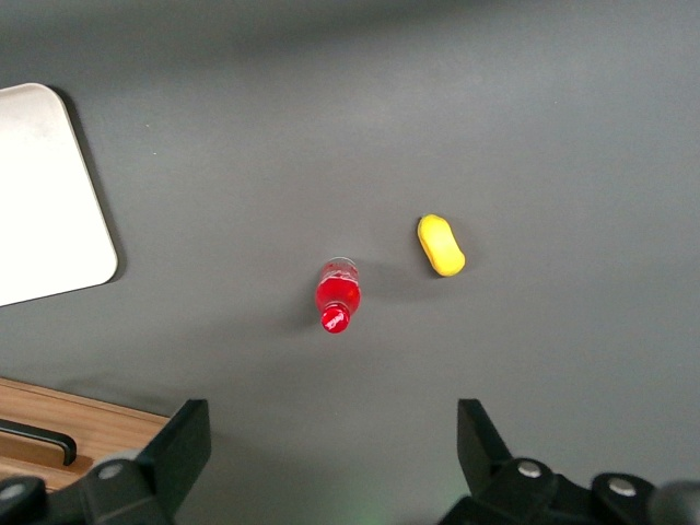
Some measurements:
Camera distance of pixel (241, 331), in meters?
Approximately 0.604 m.
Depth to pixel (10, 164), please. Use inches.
Approximately 21.6 in.
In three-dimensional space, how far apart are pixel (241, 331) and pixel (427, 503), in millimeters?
Approximately 404 mm.
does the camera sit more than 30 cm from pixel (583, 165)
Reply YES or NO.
YES.
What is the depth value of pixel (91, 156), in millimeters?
Approximately 551 mm.
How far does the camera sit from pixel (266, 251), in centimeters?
Approximately 58.2 cm.
